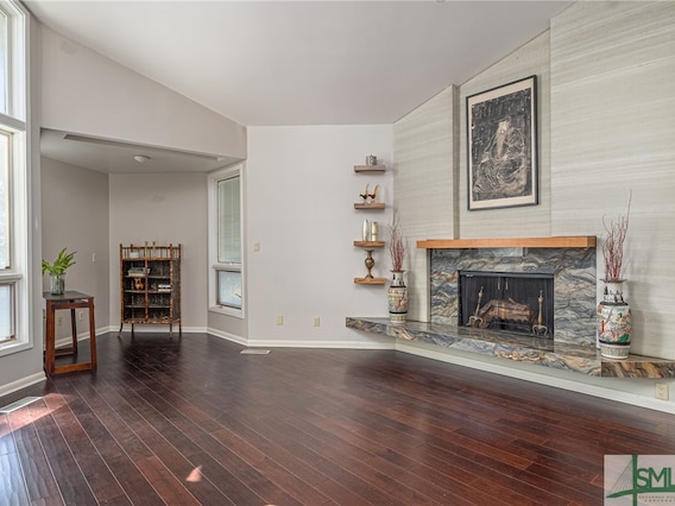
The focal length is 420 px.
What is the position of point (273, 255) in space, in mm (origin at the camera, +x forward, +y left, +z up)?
(5212, 781, -36)

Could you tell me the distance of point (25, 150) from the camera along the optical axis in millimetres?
3665

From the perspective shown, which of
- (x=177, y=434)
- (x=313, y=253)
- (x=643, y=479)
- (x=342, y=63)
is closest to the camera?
(x=643, y=479)

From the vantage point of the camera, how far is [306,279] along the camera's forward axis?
515cm

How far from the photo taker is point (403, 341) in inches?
193

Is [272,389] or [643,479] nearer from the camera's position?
[643,479]

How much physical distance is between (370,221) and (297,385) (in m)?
2.14

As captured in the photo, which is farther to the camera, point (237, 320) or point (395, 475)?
point (237, 320)

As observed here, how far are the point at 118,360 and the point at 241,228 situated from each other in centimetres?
203

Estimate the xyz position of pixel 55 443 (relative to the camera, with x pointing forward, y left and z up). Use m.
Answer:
(2.56, 1.69, -1.14)

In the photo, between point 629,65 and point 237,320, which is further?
point 237,320

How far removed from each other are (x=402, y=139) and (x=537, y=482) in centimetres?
379

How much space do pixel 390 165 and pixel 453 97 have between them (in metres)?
1.06

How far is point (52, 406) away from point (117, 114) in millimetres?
2731

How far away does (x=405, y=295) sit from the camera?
15.0ft

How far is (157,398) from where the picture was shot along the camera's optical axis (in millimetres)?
3343

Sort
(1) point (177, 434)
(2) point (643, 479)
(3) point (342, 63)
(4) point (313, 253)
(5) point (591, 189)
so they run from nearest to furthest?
(2) point (643, 479), (1) point (177, 434), (5) point (591, 189), (3) point (342, 63), (4) point (313, 253)

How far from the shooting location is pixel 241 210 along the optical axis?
17.6 feet

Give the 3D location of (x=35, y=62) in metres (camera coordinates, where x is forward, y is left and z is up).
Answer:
(3.75, 2.64, 1.67)

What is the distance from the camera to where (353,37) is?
362 centimetres

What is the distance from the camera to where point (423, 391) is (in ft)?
11.3

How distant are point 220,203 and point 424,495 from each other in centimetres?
501

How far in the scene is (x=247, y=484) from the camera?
6.85ft
